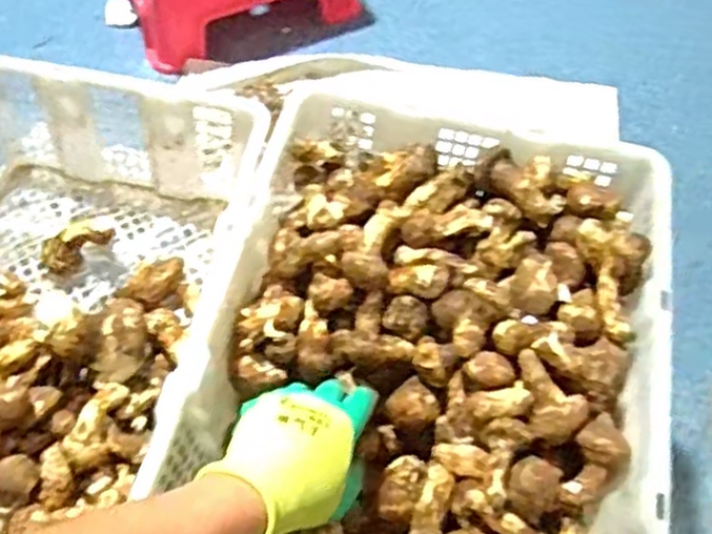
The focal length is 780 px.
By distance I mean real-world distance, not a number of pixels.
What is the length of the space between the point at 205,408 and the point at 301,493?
136 mm

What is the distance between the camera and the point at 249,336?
2.179 ft

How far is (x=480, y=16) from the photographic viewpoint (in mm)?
1460

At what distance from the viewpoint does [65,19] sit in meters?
1.390

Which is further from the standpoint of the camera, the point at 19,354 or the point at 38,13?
the point at 38,13

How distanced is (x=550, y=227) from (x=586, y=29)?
834 mm

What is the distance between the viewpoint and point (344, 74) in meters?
1.313

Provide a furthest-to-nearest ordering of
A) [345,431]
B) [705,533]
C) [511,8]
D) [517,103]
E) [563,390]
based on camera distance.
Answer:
[511,8], [517,103], [705,533], [563,390], [345,431]

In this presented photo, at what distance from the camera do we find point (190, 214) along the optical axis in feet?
3.020

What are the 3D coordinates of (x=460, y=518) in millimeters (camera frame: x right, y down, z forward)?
(79, 194, 632)

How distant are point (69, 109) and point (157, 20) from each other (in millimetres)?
471

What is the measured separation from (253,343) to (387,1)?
0.994 meters

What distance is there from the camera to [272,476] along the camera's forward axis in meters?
0.524

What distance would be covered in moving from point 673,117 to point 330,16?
61.3 cm

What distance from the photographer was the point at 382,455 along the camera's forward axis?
0.698m

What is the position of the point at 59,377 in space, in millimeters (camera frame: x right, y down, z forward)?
(-290, 108, 741)

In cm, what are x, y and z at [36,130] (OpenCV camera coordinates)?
(-41.4, -17.6, 95.9)

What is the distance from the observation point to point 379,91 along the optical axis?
1277 mm

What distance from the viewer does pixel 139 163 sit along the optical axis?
3.054ft

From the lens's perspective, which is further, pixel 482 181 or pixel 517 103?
pixel 517 103

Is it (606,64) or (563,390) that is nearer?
(563,390)

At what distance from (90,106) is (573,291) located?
1.786 feet

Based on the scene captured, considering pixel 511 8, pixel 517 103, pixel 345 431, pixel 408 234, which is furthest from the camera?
pixel 511 8
